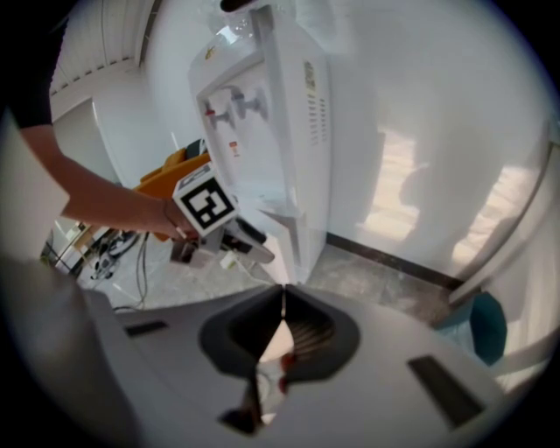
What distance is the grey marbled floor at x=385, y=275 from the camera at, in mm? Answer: Approx. 519 millimeters.
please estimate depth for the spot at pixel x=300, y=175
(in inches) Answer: Approx. 10.6 inches.
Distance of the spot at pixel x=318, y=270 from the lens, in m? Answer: Approx. 0.611 meters.
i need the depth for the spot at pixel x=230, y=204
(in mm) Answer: Approx. 162 millimeters.
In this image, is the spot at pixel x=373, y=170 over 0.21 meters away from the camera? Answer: Yes.
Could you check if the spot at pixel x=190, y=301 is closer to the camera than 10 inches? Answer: No.
